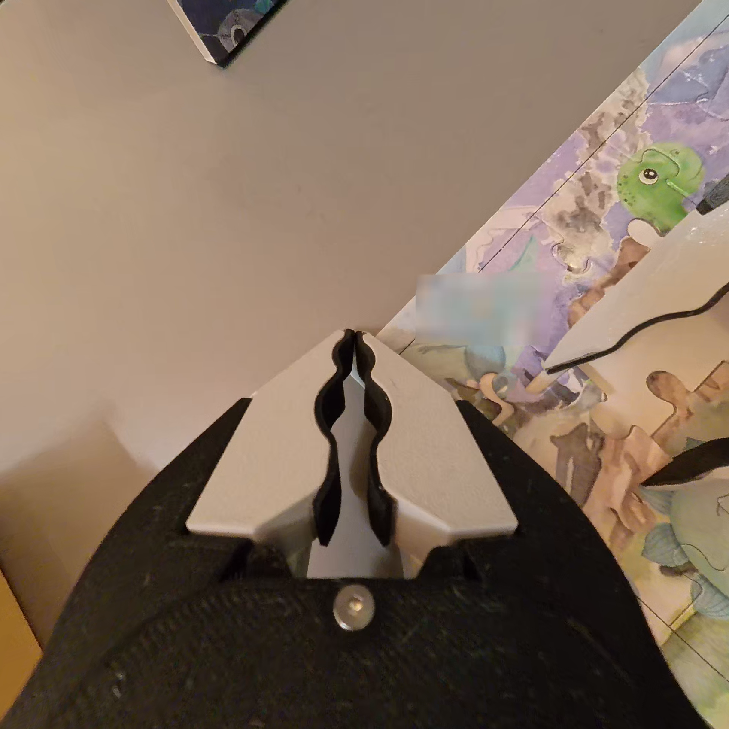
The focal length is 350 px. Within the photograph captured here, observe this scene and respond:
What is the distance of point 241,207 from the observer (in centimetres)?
16.9

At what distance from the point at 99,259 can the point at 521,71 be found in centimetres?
22.2

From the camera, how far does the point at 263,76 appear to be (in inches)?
7.03

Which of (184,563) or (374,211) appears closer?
(184,563)

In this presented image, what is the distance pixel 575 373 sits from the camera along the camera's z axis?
0.469ft

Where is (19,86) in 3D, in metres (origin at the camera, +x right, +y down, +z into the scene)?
(-0.191, -0.154, 0.192)

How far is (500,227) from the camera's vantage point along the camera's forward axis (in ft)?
0.510

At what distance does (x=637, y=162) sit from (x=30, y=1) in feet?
1.103

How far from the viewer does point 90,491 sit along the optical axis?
15.4 cm

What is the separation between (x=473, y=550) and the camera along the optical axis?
0.061m

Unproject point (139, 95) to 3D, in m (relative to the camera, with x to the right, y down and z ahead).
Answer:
(-0.119, -0.142, 0.184)

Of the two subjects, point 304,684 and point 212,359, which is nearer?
point 304,684

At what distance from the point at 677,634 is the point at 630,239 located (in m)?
0.153

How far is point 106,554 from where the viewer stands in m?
0.059

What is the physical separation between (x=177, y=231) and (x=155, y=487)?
14.3 cm

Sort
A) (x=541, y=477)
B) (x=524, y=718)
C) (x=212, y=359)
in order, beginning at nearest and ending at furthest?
1. (x=524, y=718)
2. (x=541, y=477)
3. (x=212, y=359)

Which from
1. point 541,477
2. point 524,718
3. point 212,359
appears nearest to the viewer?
point 524,718

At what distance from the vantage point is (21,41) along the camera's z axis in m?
0.197

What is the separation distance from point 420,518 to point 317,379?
2.04 inches

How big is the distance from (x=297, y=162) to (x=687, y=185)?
17.2 cm

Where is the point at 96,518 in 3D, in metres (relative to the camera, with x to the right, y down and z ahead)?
(-0.120, 0.069, 0.152)

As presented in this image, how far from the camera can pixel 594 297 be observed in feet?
0.481

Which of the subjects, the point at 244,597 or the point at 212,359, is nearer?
the point at 244,597
